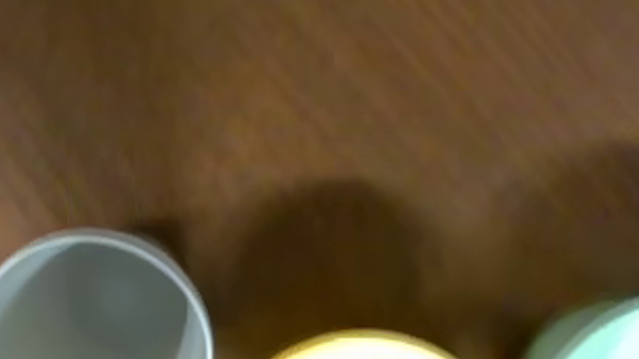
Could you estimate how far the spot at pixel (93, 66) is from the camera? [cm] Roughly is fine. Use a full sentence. The range from the camera to the spot at pixel (93, 66) is 28 centimeters.
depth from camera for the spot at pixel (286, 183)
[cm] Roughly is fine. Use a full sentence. From the viewpoint of this photo, the spot at pixel (286, 183) is 30 centimeters away.
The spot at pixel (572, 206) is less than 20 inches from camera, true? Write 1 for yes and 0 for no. 1
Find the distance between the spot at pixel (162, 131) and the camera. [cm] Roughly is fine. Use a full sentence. The depth of the spot at pixel (162, 131) is 29 centimeters.
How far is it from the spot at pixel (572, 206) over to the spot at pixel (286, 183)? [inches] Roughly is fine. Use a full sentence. The Euclidean distance from the spot at pixel (572, 206) to the spot at pixel (286, 183) measures 5 inches.
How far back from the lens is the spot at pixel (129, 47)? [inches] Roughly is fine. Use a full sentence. Measured from the camera, the spot at pixel (129, 47) is 11 inches away.
